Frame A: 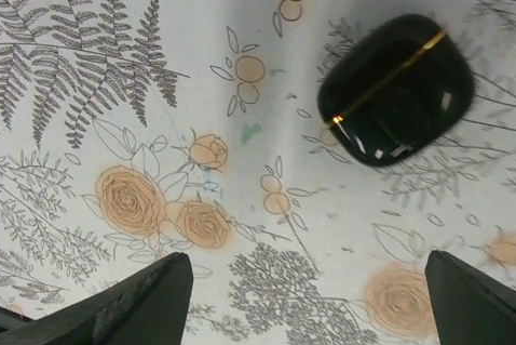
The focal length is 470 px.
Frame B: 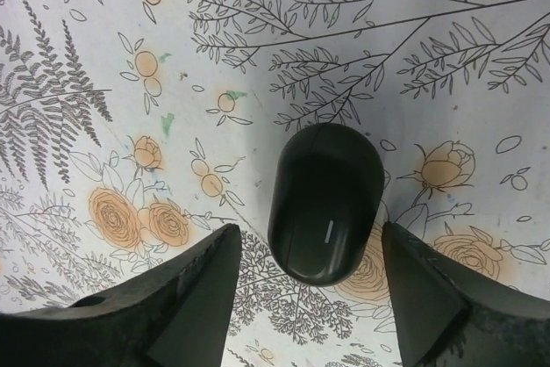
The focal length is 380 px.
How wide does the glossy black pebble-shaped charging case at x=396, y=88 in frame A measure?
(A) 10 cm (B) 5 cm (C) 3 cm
(B)
